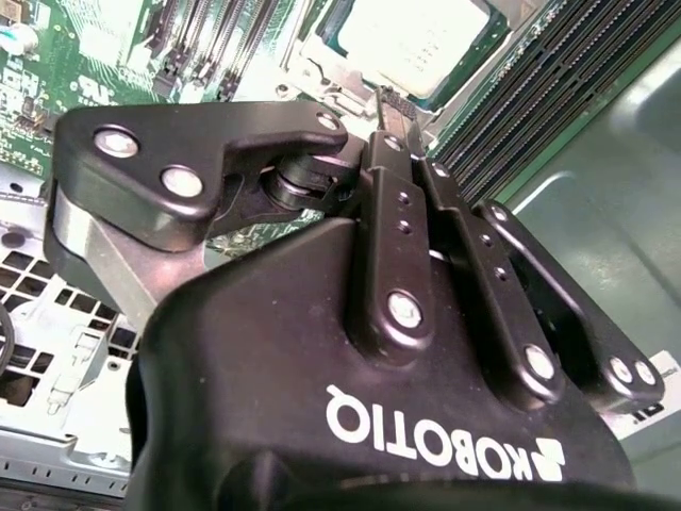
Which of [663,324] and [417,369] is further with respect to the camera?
[663,324]

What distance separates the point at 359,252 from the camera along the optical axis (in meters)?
0.08

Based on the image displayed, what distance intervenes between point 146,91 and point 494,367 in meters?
0.17

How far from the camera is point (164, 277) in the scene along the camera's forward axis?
6.8 cm

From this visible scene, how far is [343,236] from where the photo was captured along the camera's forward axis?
0.265 feet

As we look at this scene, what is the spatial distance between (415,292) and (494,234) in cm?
3.9

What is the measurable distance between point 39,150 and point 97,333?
9.7 cm

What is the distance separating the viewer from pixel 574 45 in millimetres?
159

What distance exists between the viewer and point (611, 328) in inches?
3.61

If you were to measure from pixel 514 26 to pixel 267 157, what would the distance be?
4.64 inches

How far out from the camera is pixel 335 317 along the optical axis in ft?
0.21

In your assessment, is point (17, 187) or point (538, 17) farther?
point (17, 187)

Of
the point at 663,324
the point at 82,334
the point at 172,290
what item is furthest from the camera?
the point at 82,334

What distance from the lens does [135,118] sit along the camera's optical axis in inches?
2.93

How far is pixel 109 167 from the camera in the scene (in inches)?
2.52

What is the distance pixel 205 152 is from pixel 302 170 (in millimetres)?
31

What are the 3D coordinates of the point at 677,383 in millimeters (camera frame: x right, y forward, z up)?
(96, 119, -37)

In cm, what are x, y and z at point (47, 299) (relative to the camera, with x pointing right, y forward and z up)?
(-15.6, 22.3, -2.4)

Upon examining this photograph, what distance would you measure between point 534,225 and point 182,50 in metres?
0.16

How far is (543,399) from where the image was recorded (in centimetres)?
6.4

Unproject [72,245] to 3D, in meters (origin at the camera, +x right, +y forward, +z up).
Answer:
(-0.049, 0.077, 0.002)

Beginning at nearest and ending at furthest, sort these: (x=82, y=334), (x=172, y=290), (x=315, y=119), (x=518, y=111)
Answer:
1. (x=172, y=290)
2. (x=315, y=119)
3. (x=518, y=111)
4. (x=82, y=334)
